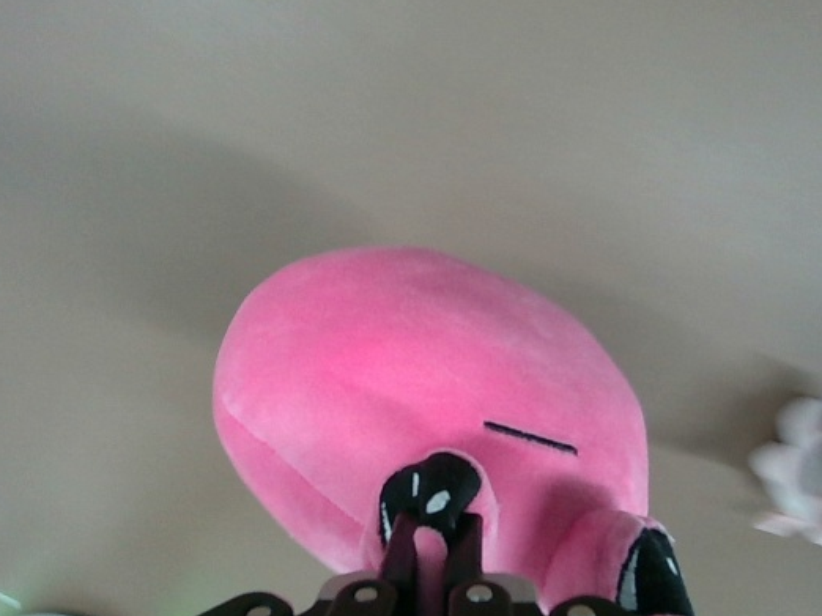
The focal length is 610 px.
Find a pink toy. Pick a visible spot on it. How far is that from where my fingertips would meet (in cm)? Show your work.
Where the fingertips would meet: at (437, 571), depth: about 16.4 cm
Pink toy: at (392, 380), depth: about 21.1 cm
Ahead = object depth - fingertip depth = 21.1 - 16.4 = 4.7 cm
Right of the fingertips: about -1.8 cm
Down from the fingertips: about -4.9 cm
Straight-line distance = sqrt(ahead^2 + right^2 + down^2) = sqrt(4.7^2 + (-1.8)^2 + (-4.9)^2) = 7.0 cm
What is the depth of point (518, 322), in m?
0.225
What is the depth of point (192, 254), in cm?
50.0
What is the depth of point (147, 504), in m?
0.582
